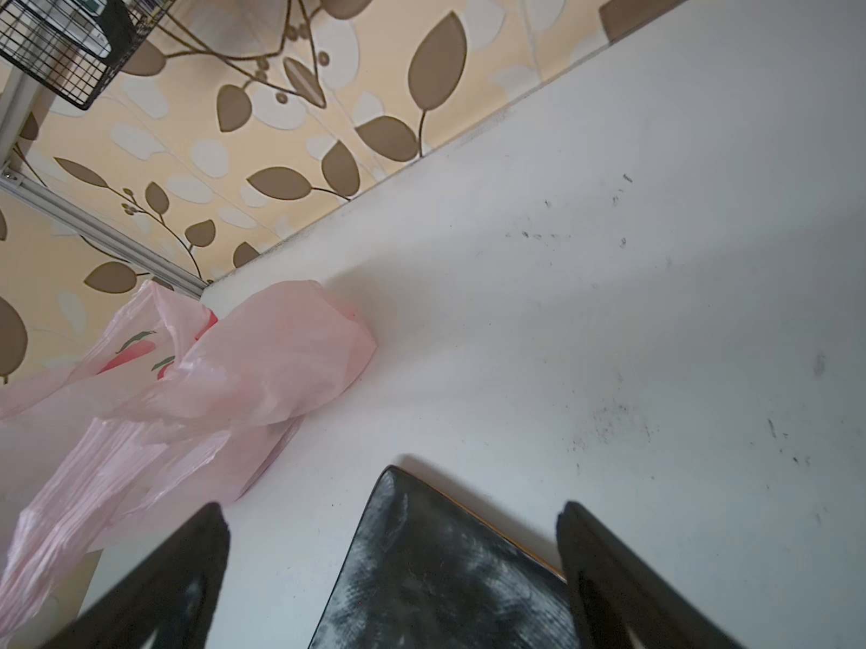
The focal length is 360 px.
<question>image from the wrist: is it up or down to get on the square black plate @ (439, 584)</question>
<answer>down</answer>
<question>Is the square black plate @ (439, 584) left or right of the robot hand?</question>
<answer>right</answer>
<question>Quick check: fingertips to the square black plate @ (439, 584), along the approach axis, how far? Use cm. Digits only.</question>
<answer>9.3</answer>
